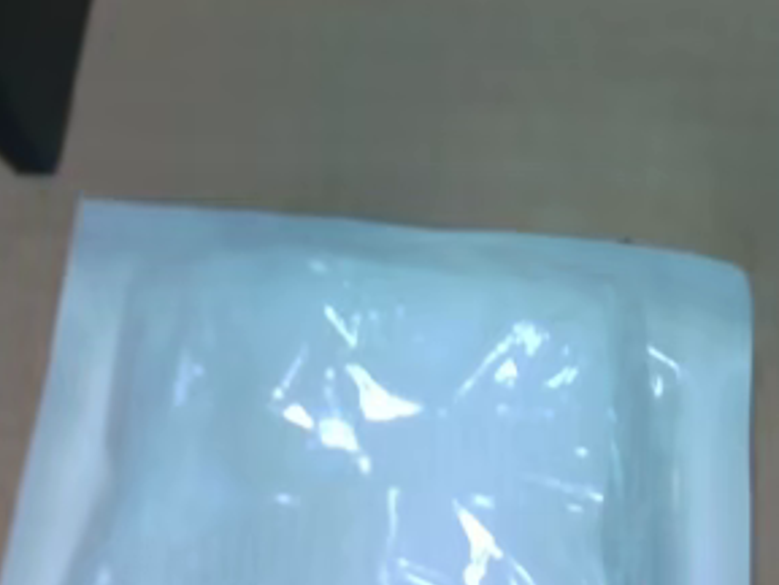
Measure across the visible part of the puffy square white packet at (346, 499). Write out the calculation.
Real size: about 7.1 cm
Edges: (20, 499), (747, 499)
Size in pixels = 747 - 20 = 727 px
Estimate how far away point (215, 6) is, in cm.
19.5
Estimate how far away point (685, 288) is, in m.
0.18
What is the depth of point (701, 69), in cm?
20.0
